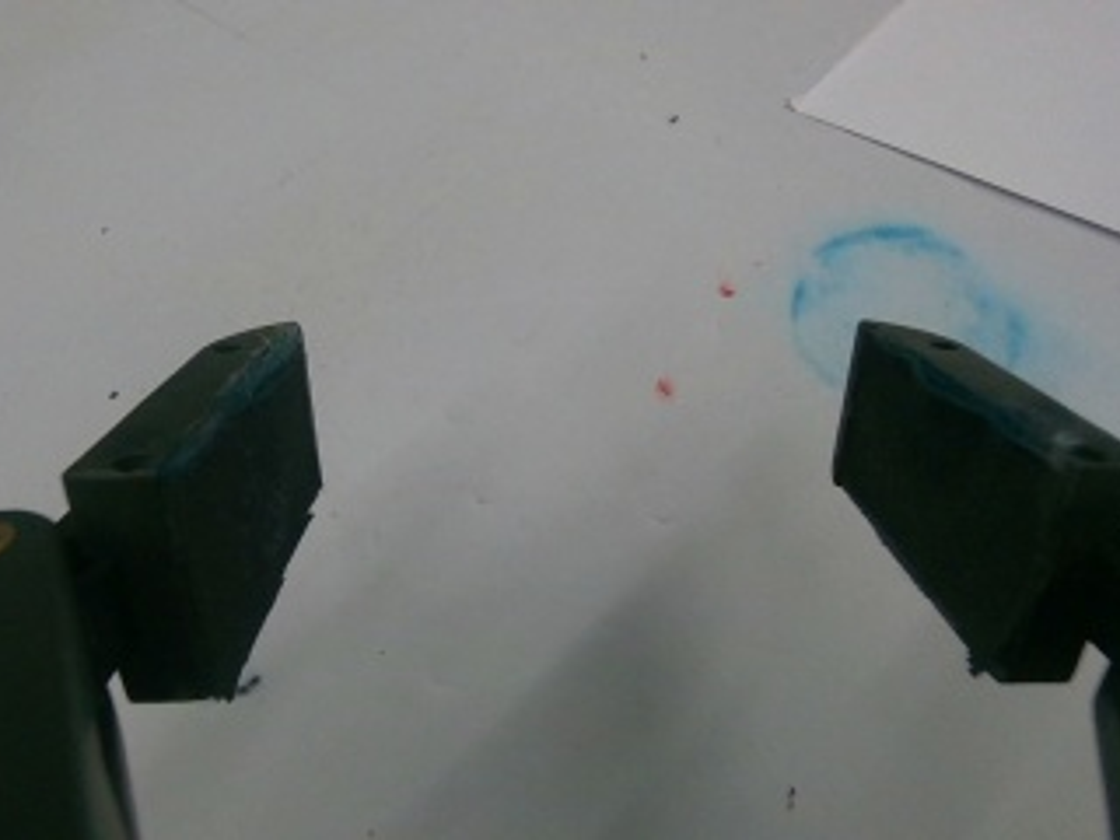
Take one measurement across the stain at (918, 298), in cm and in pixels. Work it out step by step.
Physical size ≈ 4.2 cm
Edges: (793, 314), (995, 289)
Size in the image = sqrt((995 - 793)^2 + (314 - 289)^2) = 204 px
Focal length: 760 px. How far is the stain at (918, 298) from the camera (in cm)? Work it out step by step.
Depth = focal length * physical size / size in the image = 760 * 4.2 / 204 = 15.6 cm
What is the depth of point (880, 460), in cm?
10.1
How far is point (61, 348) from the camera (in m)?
0.198
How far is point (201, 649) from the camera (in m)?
0.078
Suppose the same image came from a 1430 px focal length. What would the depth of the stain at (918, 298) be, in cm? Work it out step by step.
Depth = focal length * physical size / size in the image = 1430 * 4.2 / 204 = 29.4 cm
